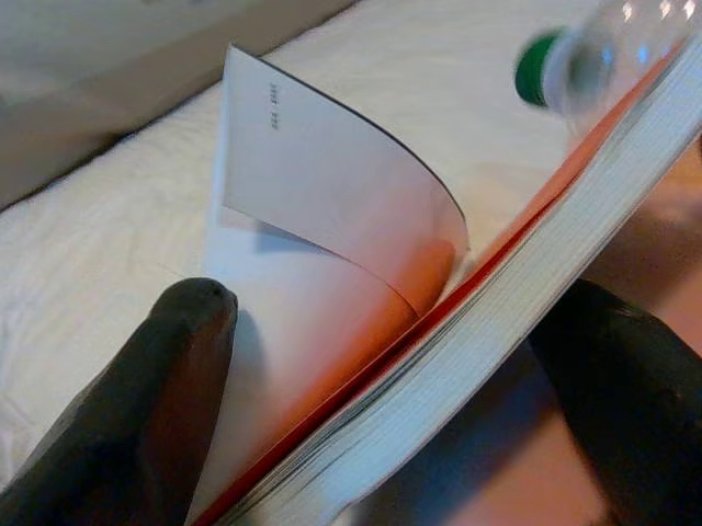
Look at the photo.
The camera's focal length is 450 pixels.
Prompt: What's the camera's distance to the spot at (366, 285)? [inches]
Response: 4.6

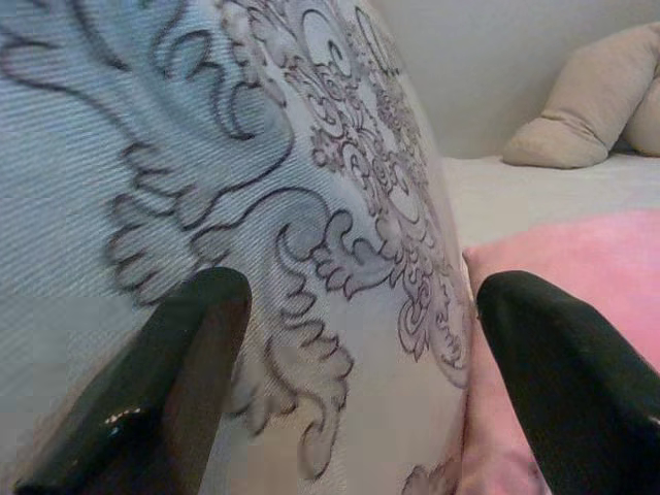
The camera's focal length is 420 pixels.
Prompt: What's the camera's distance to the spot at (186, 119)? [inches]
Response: 4.1

